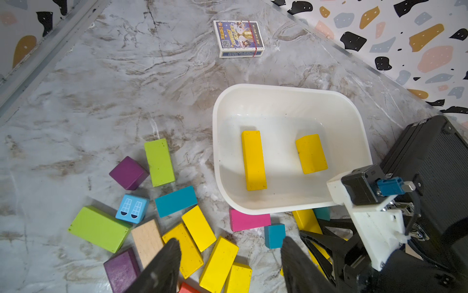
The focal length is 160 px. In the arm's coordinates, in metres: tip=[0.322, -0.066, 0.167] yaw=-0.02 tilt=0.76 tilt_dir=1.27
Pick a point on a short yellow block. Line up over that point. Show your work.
Short yellow block: at (197, 225)
Where the gripper would land: (205, 219)
Offset right in the picture ≈ -0.011 m
Offset up in the picture ≈ -0.007 m
Picture right, in the arm's axes = (cos(yaw), sin(yaw)) = (cos(-0.02), sin(-0.02)) = (1.000, -0.020)
Picture up, in the arm's axes = (-sin(yaw), cos(yaw)) = (0.020, 1.000)
Move = offset right × picture right + offset up × picture up = -0.011 × (1.000, -0.020) + (-0.007) × (0.020, 1.000) = (-0.011, -0.007) m
Goal = tip + move = (0.322, -0.066) + (-0.011, -0.007) = (0.311, -0.073) m
Length of the move = √((-0.011)² + (-0.007)²) = 0.013 m
Lined up before moving (within 0.02 m)? 0.013 < 0.02, so yes
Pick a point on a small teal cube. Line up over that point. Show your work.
Small teal cube: at (132, 210)
Where the gripper would land: (205, 219)
Offset right in the picture ≈ -0.091 m
Offset up in the picture ≈ 0.012 m
Picture right, in the arm's axes = (cos(yaw), sin(yaw)) = (cos(-0.02), sin(-0.02)) = (1.000, -0.020)
Picture up, in the arm's axes = (-sin(yaw), cos(yaw)) = (0.020, 1.000)
Move = offset right × picture right + offset up × picture up = -0.091 × (1.000, -0.020) + 0.012 × (0.020, 1.000) = (-0.091, 0.014) m
Goal = tip + move = (0.322, -0.066) + (-0.091, 0.014) = (0.231, -0.052) m
Length of the move = √((-0.091)² + 0.014²) = 0.092 m
Lined up before moving (within 0.02 m)? 0.092 ≥ 0.02, so no
